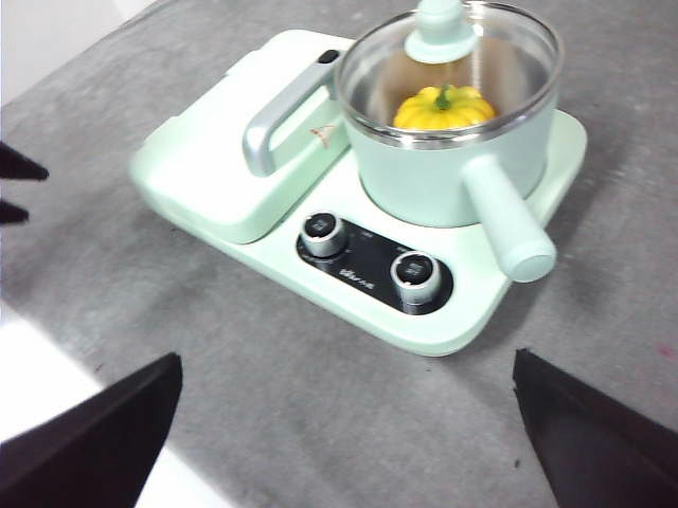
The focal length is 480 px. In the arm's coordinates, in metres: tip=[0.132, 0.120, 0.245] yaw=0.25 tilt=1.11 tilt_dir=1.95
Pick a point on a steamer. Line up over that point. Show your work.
Steamer: pixel (444, 179)
Spot straight below the gripper: below the image
Gap right in the image ≈ 0.038 m
Gap up in the image ≈ 0.193 m
Image right, in the arm's axes = (cos(yaw), sin(yaw)) = (cos(0.25), sin(0.25)) = (0.969, 0.247)
Image up, in the arm's axes = (-sin(yaw), cos(yaw)) = (-0.247, 0.969)
Move = gap right · image right + gap up · image up = 0.038 · (0.969, 0.247) + 0.193 · (-0.247, 0.969) = (-0.011, 0.196) m
New position = tip + move = (0.132, 0.120) + (-0.011, 0.196) = (0.121, 0.316) m
Distance to move = √((-0.011)² + 0.196²) = 0.196 m
Lined up to begin with (within 0.02 m)? 0.196 ≥ 0.02, so no
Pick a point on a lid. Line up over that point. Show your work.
Lid: pixel (450, 31)
Spot straight below the gripper: below the image
Gap right in the image ≈ 0.056 m
Gap up in the image ≈ 0.257 m
Image right, in the arm's axes = (cos(yaw), sin(yaw)) = (cos(0.25), sin(0.25)) = (0.969, 0.247)
Image up, in the arm's axes = (-sin(yaw), cos(yaw)) = (-0.247, 0.969)
Move = gap right · image right + gap up · image up = 0.056 · (0.969, 0.247) + 0.257 · (-0.247, 0.969) = (-0.009, 0.263) m
New position = tip + move = (0.132, 0.120) + (-0.009, 0.263) = (0.123, 0.383) m
Distance to move = √((-0.009)² + 0.263²) = 0.263 m
Lined up to begin with (within 0.02 m)? 0.263 ≥ 0.02, so no
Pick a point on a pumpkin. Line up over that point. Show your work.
Pumpkin: pixel (444, 108)
Spot straight below the gripper: below the image
Gap right in the image ≈ 0.048 m
Gap up in the image ≈ 0.274 m
Image right, in the arm's axes = (cos(yaw), sin(yaw)) = (cos(0.25), sin(0.25)) = (0.969, 0.247)
Image up, in the arm's axes = (-sin(yaw), cos(yaw)) = (-0.247, 0.969)
Move = gap right · image right + gap up · image up = 0.048 · (0.969, 0.247) + 0.274 · (-0.247, 0.969) = (-0.021, 0.277) m
New position = tip + move = (0.132, 0.120) + (-0.021, 0.277) = (0.111, 0.397) m
Distance to move = √((-0.021)² + 0.277²) = 0.278 m
Lined up to begin with (within 0.02 m)? 0.278 ≥ 0.02, so no
